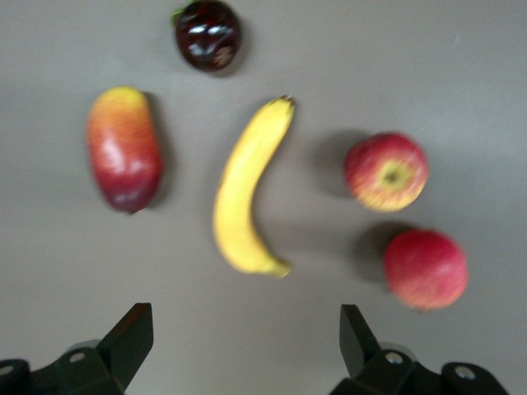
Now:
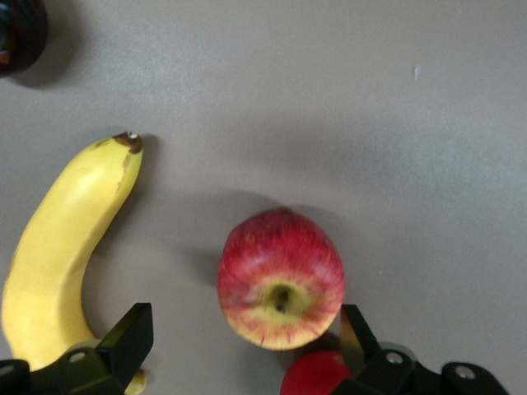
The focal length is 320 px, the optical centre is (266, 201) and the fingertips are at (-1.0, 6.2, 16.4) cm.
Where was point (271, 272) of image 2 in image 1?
[386, 158]
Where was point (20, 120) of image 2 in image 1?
[215, 98]
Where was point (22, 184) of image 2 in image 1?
[222, 133]
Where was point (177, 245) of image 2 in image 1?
[311, 167]
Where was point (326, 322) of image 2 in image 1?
[418, 188]
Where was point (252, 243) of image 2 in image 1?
[372, 145]
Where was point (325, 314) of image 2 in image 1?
[417, 184]
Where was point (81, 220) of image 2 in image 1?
[264, 148]
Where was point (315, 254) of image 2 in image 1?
[409, 147]
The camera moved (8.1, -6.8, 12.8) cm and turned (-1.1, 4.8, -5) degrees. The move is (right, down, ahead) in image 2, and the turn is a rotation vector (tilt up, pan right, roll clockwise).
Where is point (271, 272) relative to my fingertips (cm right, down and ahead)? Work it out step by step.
In image 1: (386, 158)
Lens distortion: small
Corrected for the turn = (386, 158) rotated by (1.1, -4.8, 5) degrees = (360, 162)
Shift in y = 162 - 272 = -110 px
Pixels from centre = 162 - 201 = -39 px
Depth = (focal length * move down - pixels from centre * move ahead) / shift = (320 * (-6.8) - (-39) * 12.8) / (-110) = (-2176 - (-499.2)) / (-110) = -1676.8 / (-110) = 15.2 cm
Right of the camera = (x - centre x) * depth / focal length = (271 - 266) * 15.2 / 320 = 0.2 cm
Down from the camera = (y - centre y) * depth / focal length = (272 - 201) * 15.2 / 320 = 3.4 cm
Offset = (right, down, depth) - fingertips = (0.2, 3.4, 15.2) - (-1.0, 6.2, 16.4) = (1.2, -2.8, -1.2) cm
If I closed now, would that point be between the fingertips? no
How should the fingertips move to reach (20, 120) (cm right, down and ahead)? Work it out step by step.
In image 1: (215, 98)
Lens distortion: small
Corrected for the turn = (215, 98) rotated by (1.1, -4.8, 5) degrees = (196, 84)
Shift in x = 196 - 20 = 176 px
Pixels from centre = 196 - 266 = -70 px
Depth = (focal length * move right - pixels from centre * move ahead) / shift = (320 * 8.1 - (-70) * 12.8) / 176 = (2592 - (-896)) / 176 = 3488 / 176 = 19.8 cm
Right of the camera ≈ -15.4 cm
Down from the camera ≈ -5.0 cm
Offset = (right, down, depth) - fingertips = (-15.4, -5.0, 19.8) - (-1.0, 6.2, 16.4) = (-14.4, -11.2, 3.4) cm
If I closed now, would that point be between the fingertips? no
